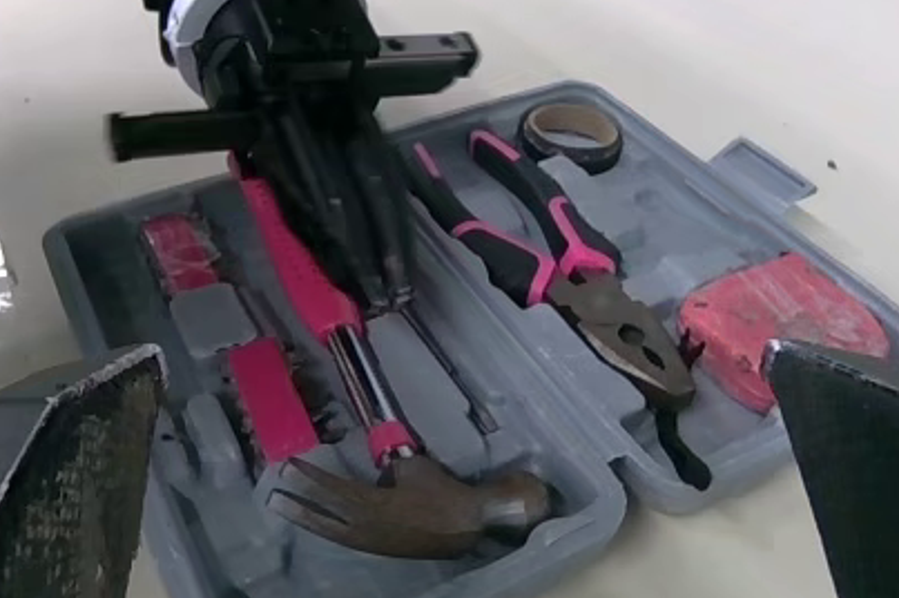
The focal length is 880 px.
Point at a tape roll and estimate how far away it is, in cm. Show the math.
Pixel: (572, 130)
Endpoints: (523, 116), (621, 147)
Apparent size = sqrt((621 - 523)^2 + (147 - 116)^2) = 103 px
Physical size: about 4.2 cm
Distance from the camera = focal length * physical size / apparent size = 880 * 4.2 / 103 = 35.9 cm
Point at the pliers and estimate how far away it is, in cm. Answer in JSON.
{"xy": [563, 264], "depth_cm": 30.1}
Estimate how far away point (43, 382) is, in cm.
8.0
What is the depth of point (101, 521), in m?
0.082
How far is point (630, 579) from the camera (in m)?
0.231
